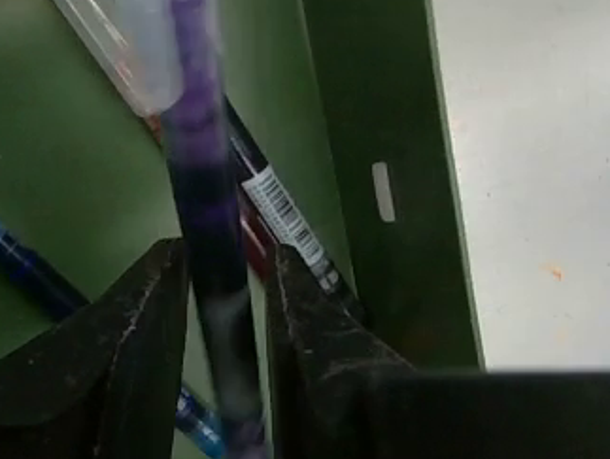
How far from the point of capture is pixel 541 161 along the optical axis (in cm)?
39.3

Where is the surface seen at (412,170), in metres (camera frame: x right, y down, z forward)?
(0.023, -0.013, 0.164)

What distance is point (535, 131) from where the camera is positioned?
0.39 metres

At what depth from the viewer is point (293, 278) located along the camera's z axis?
0.12m

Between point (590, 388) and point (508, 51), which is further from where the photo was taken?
point (508, 51)

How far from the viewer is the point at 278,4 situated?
0.19m

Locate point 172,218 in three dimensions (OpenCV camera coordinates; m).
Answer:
(-0.035, -0.003, 0.197)

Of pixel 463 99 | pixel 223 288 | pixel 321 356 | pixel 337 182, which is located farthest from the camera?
pixel 463 99

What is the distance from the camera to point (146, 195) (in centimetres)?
19.3

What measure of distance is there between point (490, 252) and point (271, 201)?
231 mm

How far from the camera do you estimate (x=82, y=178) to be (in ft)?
0.61

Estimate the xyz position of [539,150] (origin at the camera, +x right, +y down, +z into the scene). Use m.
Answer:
(0.121, -0.042, 0.391)

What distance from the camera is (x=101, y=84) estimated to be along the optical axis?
18.0 cm

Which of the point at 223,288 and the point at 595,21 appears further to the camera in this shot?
the point at 595,21

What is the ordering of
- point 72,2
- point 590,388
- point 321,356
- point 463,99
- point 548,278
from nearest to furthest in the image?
point 590,388 < point 321,356 < point 72,2 < point 463,99 < point 548,278

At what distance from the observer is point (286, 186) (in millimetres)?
207

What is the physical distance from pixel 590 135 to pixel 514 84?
5.4 centimetres

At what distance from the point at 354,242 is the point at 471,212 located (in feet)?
0.63

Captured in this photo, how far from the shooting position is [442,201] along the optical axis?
0.504 feet

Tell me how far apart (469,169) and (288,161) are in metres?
0.20

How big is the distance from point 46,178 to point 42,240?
16 millimetres

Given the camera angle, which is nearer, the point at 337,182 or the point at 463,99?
the point at 337,182
